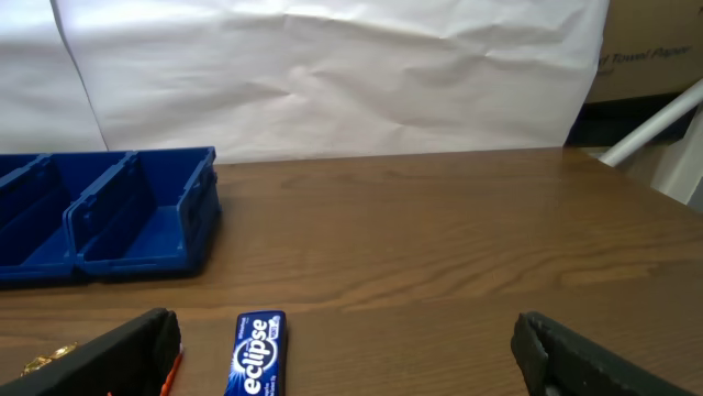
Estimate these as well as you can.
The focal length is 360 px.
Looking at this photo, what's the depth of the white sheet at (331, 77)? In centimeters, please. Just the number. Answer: 55.8
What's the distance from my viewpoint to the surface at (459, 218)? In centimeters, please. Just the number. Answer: 46.4
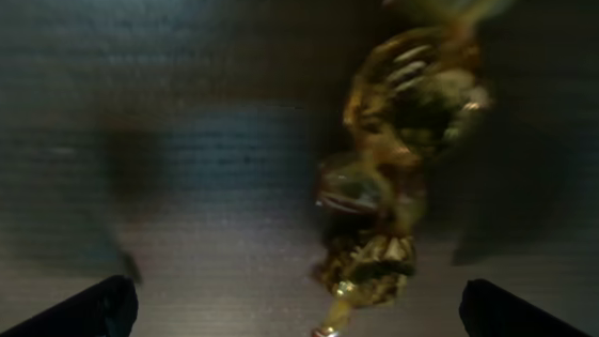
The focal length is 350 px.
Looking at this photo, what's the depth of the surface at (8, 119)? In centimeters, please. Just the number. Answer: 6.6
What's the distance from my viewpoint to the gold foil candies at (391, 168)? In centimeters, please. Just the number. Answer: 6.8
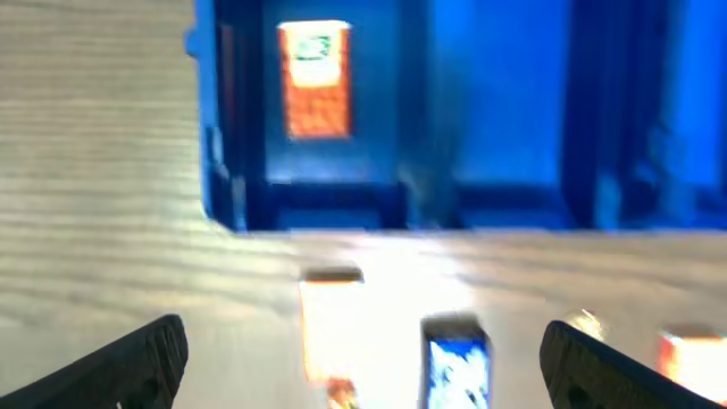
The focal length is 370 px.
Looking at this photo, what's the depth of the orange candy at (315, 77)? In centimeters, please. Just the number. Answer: 19.9
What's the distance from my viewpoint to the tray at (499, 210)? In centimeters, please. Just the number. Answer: 21.5
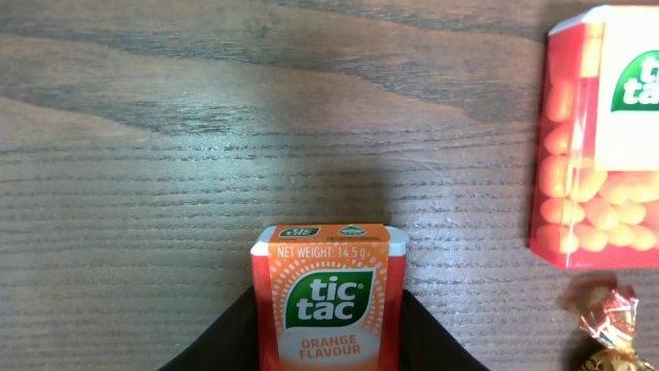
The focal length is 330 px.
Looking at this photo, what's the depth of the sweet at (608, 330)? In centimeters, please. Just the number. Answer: 9.6
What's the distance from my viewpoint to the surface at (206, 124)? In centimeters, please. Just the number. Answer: 9.1
